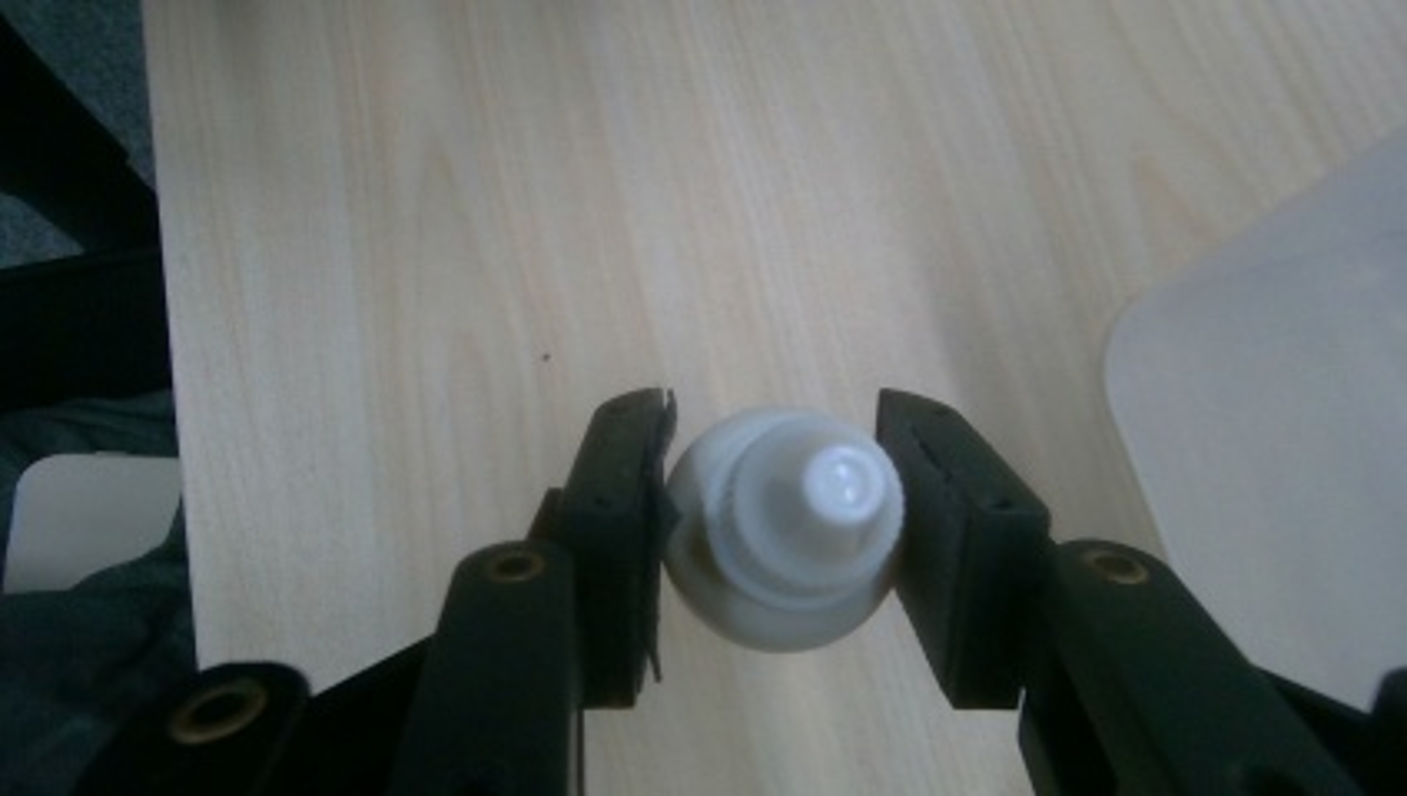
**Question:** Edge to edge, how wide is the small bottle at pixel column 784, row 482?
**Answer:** 2.5 centimetres

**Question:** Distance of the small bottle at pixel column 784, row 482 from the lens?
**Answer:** 7.6 centimetres

